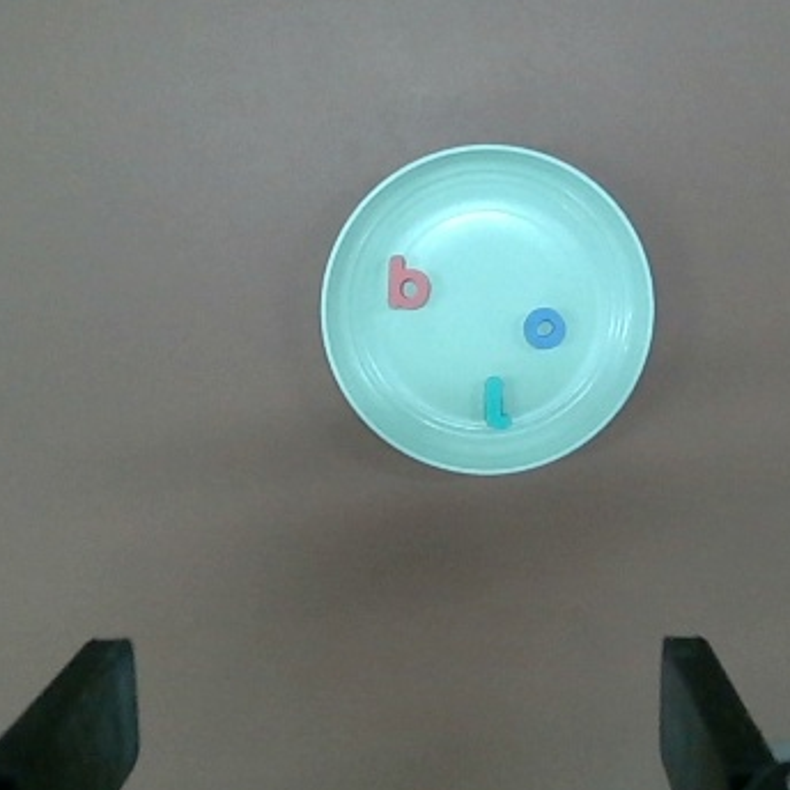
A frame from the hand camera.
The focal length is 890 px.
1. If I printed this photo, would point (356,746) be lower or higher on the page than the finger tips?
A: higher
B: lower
B
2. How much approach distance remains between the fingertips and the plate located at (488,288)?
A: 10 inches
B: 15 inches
B
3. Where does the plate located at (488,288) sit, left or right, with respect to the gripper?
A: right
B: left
A
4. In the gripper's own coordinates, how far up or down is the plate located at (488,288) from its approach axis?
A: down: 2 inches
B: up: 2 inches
B
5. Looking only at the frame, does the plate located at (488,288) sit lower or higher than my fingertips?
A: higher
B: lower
A
